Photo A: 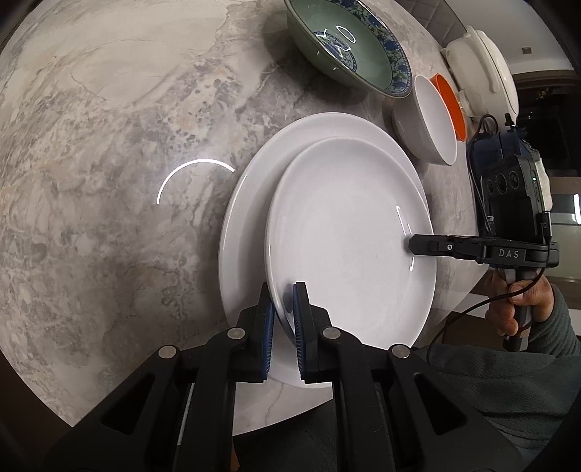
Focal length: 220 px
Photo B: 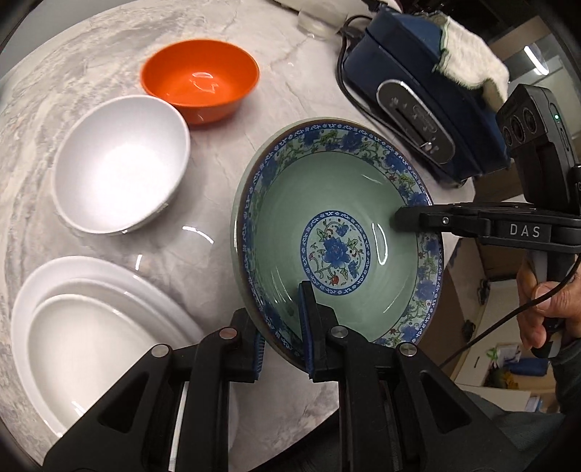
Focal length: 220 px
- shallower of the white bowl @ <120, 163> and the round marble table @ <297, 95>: white bowl
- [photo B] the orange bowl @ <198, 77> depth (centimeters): 19.1
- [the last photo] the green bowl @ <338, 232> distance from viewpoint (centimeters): 15.1
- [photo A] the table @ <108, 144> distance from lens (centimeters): 9.6
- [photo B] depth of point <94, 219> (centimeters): 14.2
